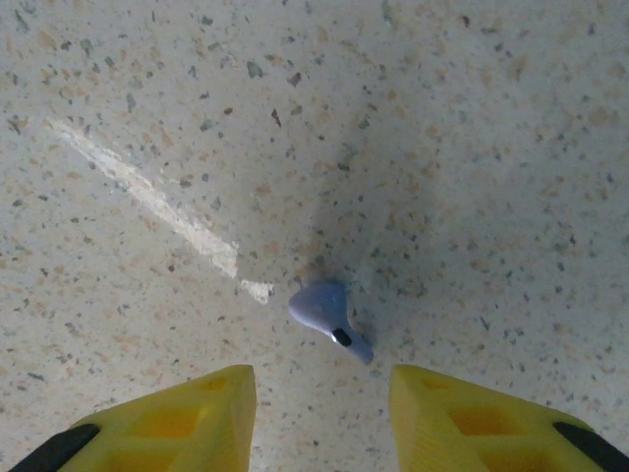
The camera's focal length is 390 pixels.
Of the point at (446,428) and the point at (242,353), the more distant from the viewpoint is the point at (242,353).
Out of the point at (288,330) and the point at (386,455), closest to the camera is the point at (288,330).
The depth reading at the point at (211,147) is 100 mm.
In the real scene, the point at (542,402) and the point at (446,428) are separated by 91 mm, point to point.
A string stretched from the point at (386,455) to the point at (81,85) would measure 154 mm.
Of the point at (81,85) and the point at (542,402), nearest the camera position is the point at (81,85).
